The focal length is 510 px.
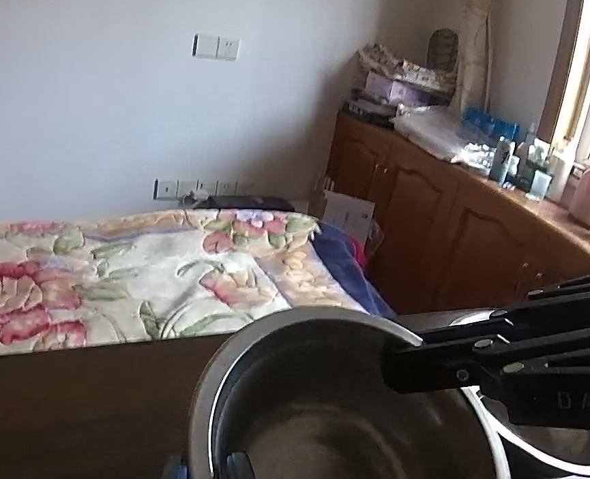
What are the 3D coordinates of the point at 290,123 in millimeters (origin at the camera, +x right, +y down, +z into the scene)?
(-9, -467, 2023)

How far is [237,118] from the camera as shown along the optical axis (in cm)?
192.1

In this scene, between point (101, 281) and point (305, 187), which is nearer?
point (101, 281)

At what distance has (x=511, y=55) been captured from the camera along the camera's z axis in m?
1.733

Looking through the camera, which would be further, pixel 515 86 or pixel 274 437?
pixel 515 86

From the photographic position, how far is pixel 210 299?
96.3 cm

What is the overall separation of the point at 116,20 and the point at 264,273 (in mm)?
1085

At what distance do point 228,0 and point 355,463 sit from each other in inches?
71.21

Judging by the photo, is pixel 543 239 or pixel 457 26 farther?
pixel 457 26

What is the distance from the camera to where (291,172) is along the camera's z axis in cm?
212.6

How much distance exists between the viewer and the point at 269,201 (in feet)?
6.757

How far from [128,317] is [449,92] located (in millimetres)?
1570

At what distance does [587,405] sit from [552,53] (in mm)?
1833

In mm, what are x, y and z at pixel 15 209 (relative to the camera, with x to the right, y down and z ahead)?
(-994, -148, 1660)

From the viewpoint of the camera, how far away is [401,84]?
6.089ft

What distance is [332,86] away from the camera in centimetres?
203.2

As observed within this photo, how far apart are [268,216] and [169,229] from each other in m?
0.268

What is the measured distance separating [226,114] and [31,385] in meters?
1.770

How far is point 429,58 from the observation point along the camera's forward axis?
2.115 metres

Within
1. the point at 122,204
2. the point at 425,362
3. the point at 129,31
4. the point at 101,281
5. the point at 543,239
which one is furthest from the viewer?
the point at 122,204

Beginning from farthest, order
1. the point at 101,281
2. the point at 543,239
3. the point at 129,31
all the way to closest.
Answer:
the point at 129,31
the point at 543,239
the point at 101,281

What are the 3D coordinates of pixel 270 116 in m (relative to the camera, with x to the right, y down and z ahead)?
(-0.084, -0.488, 1.977)

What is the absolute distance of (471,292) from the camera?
150.6cm
